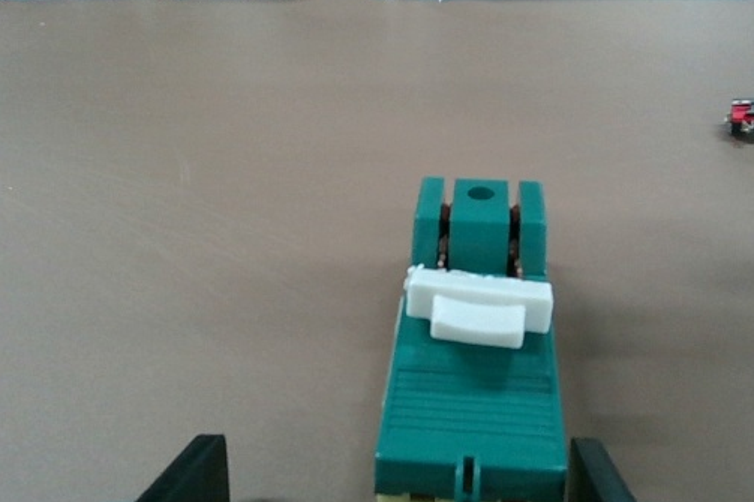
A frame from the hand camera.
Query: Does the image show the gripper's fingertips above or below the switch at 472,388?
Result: below
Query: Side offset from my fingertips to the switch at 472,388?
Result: 2.0 centimeters to the right
